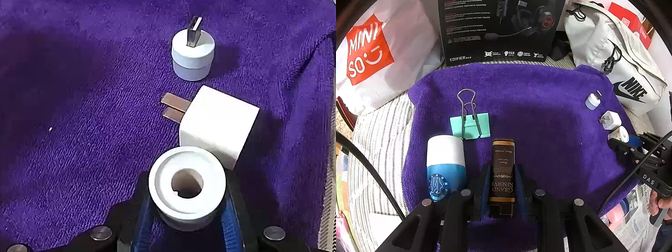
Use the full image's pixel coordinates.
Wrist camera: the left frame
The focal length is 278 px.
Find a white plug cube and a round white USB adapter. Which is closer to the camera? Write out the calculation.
White plug cube: at (221, 126), depth ~ 11.4 cm
Round white USB adapter: at (192, 55), depth ~ 14.1 cm
Depths: 11.4 < 14.1
Closer to the camera: white plug cube
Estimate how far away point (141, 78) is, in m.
0.161
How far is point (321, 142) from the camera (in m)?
0.106
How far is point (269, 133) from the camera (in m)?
0.140
